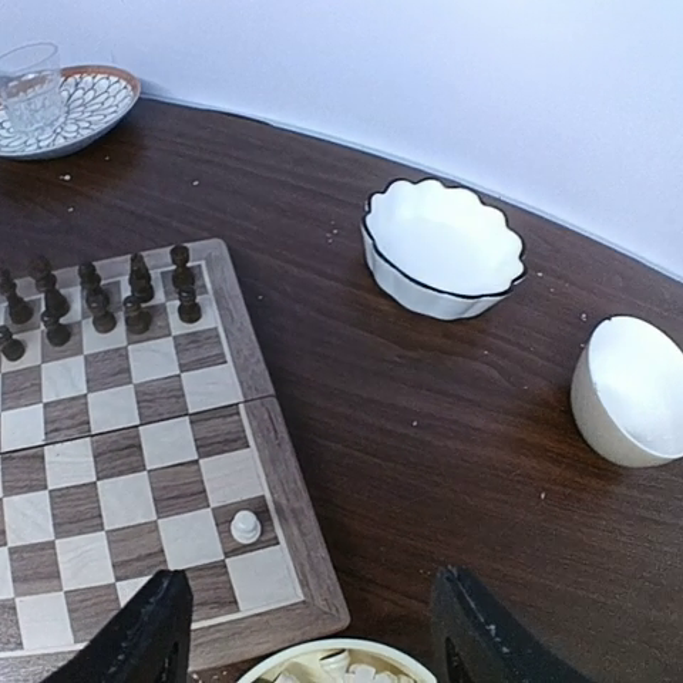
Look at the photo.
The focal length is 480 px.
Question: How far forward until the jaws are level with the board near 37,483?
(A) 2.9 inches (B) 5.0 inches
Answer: (B)

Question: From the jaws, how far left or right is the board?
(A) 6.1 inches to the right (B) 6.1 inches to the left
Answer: (B)

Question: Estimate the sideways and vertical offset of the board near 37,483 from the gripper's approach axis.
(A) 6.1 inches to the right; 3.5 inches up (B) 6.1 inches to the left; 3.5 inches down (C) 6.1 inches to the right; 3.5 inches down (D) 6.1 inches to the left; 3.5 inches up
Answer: (B)

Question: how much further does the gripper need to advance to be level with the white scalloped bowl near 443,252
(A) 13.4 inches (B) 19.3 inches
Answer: (A)

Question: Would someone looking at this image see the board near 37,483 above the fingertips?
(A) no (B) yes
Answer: (B)

